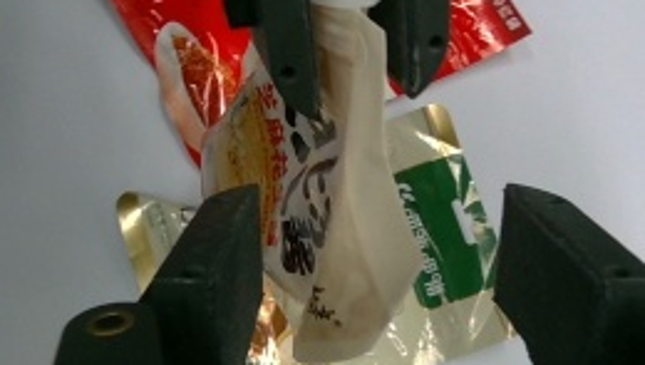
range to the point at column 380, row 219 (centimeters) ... 10.2
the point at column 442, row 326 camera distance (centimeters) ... 27.4
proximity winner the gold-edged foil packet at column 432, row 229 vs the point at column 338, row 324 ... point at column 338, row 324
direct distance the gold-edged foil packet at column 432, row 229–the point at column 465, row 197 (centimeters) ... 2.4
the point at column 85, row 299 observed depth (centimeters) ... 24.4
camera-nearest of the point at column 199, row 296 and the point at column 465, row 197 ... point at column 199, row 296
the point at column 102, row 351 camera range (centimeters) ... 6.3
